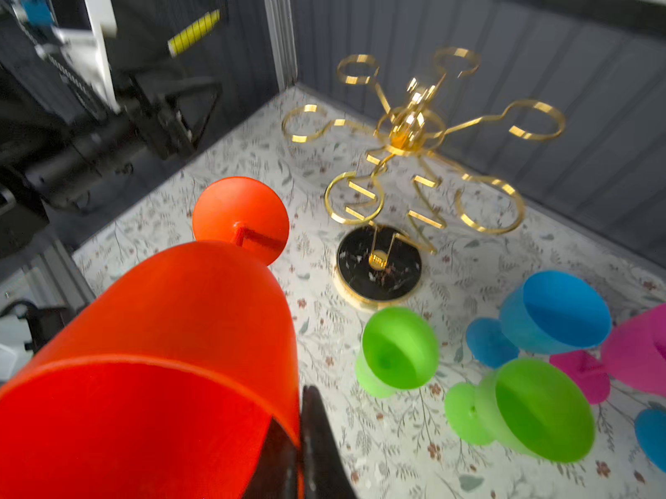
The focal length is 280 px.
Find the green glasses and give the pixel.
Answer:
[400,344]

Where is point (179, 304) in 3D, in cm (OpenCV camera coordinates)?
(-4.0, 1.3, 6.8)

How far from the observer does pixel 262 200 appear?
0.19 m

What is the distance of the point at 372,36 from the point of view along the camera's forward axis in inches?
24.15

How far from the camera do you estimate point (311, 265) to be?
0.55 meters

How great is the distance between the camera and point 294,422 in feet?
0.23

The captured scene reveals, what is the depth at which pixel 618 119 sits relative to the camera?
46.8 centimetres

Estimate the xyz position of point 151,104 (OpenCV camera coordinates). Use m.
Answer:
(-0.180, -0.134, 0.254)

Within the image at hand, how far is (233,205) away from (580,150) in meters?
0.60

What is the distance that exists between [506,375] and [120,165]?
0.48m

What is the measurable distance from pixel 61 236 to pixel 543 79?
990 millimetres

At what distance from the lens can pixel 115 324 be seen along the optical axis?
0.06 m

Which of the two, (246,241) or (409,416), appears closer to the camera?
(246,241)

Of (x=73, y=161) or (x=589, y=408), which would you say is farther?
(x=589, y=408)

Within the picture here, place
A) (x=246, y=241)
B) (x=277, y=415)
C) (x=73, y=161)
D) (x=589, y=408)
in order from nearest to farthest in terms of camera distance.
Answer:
(x=277, y=415) < (x=246, y=241) < (x=73, y=161) < (x=589, y=408)

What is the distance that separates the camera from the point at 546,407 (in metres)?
0.34

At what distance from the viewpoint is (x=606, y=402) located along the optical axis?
45.3 centimetres

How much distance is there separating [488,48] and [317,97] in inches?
16.78
